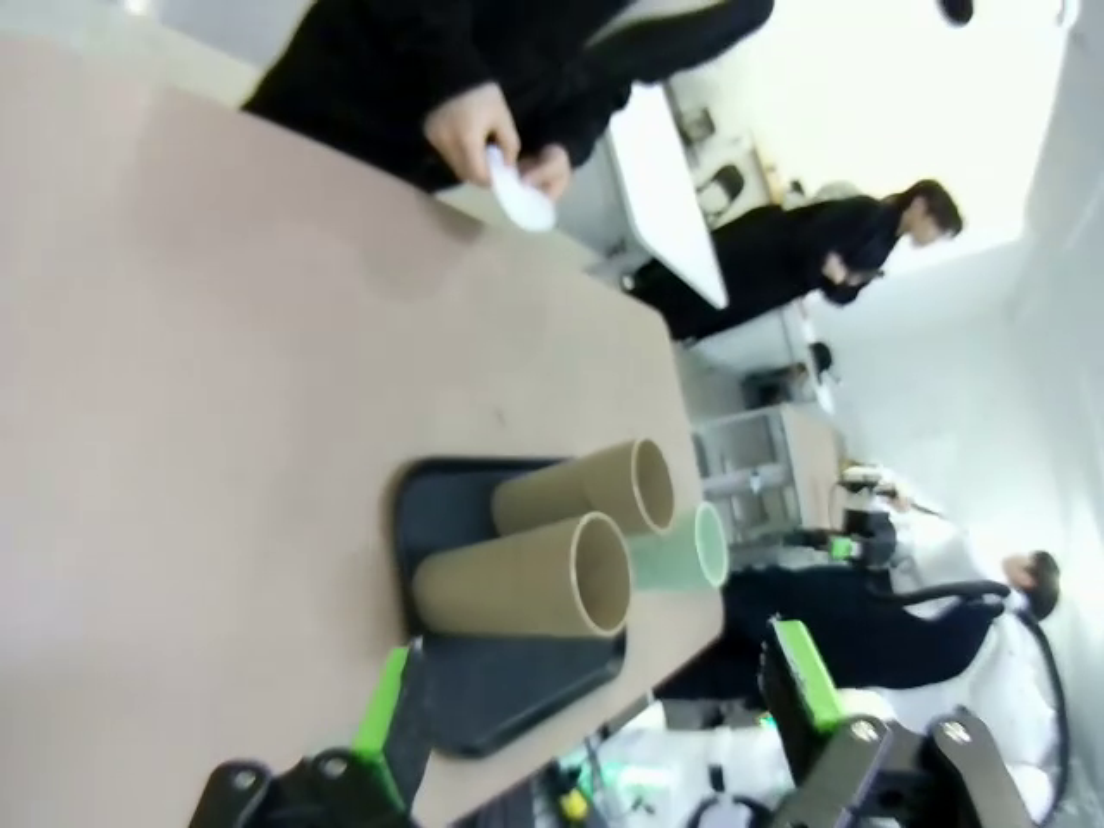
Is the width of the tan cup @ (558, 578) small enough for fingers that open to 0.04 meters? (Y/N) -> N
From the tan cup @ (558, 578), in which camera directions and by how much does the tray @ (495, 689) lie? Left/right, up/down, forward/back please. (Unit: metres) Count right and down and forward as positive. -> -0.054, +0.139, +0.132
